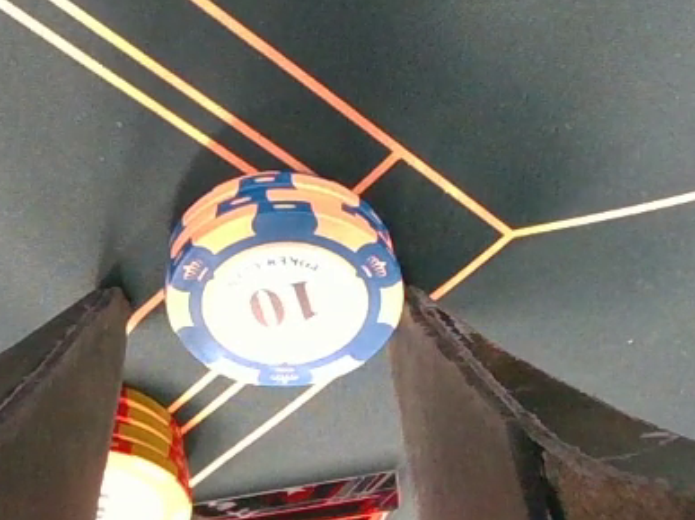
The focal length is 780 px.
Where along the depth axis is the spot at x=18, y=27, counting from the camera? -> around 10.8cm
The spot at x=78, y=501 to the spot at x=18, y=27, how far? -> around 7.1cm
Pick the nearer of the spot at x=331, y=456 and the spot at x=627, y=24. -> the spot at x=627, y=24
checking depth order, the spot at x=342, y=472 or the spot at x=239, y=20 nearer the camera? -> the spot at x=239, y=20
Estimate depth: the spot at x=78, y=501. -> around 11.5cm
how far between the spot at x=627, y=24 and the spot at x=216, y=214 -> around 6.9cm
